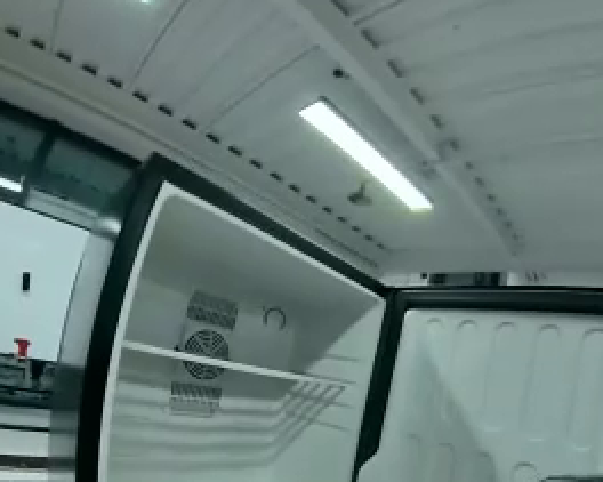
Input: More than 3.4 metres between the camera and the point at 565,195?
a. No
b. Yes
Output: a.
Input: Which is the more faraway one, the point at 389,149 or the point at 387,291?
a. the point at 387,291
b. the point at 389,149
Output: b.
Input: Is it the point at 576,394 or the point at 291,108 that's closer to the camera?
a. the point at 291,108
b. the point at 576,394
Output: b.
Input: Tell me the distance from the viewpoint to the point at 521,243.
a. 2.2 metres
b. 4.8 metres
c. 7.1 metres
d. 3.3 metres
Output: d.
